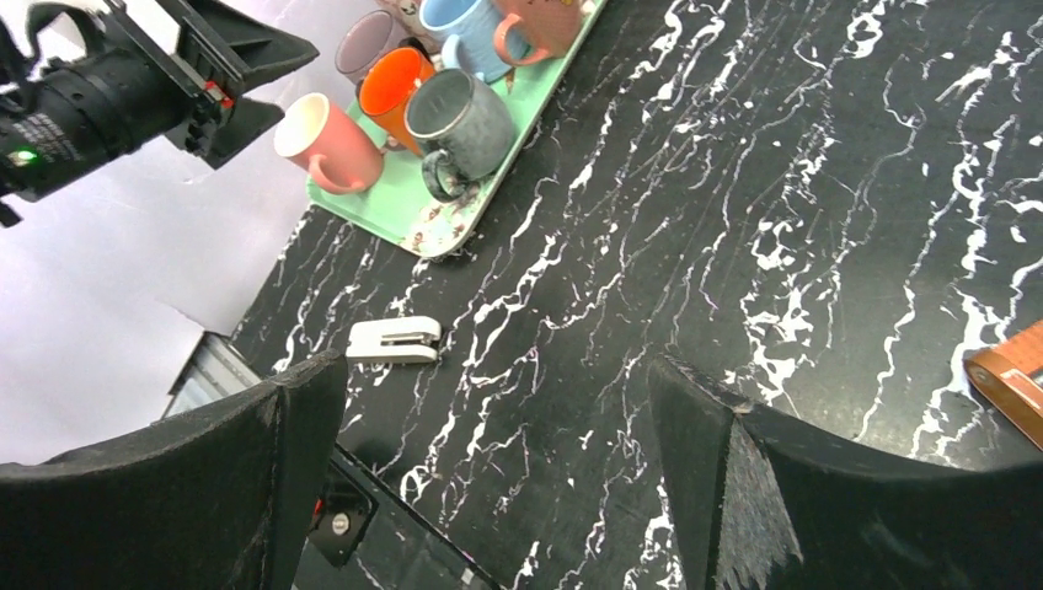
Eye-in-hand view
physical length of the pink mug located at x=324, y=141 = 12.2 cm
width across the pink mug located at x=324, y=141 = 7.8 cm
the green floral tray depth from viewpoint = 61.8 cm
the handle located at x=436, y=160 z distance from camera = 49.9 cm
